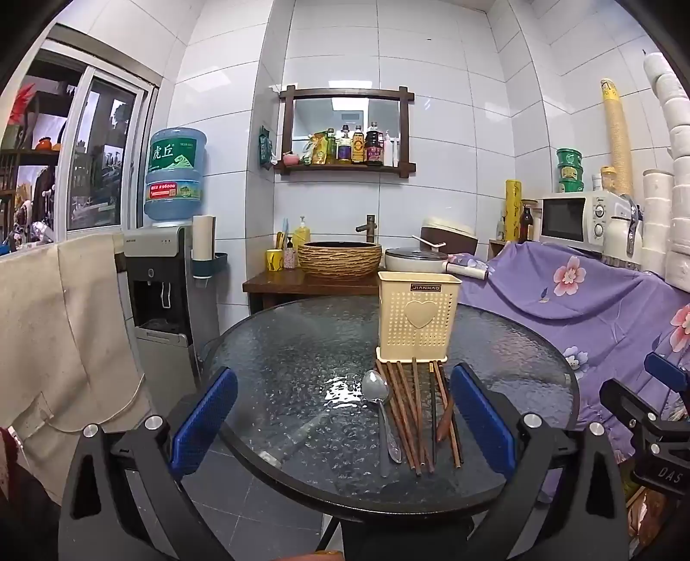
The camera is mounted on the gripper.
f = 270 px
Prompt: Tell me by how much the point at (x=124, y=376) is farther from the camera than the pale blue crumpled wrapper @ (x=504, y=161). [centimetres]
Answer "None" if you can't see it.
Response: None

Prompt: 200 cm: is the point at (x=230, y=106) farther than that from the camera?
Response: no

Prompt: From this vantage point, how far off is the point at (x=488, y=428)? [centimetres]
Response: 7.4 cm

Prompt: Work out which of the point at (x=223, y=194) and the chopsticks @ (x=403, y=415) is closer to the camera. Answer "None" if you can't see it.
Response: the chopsticks @ (x=403, y=415)

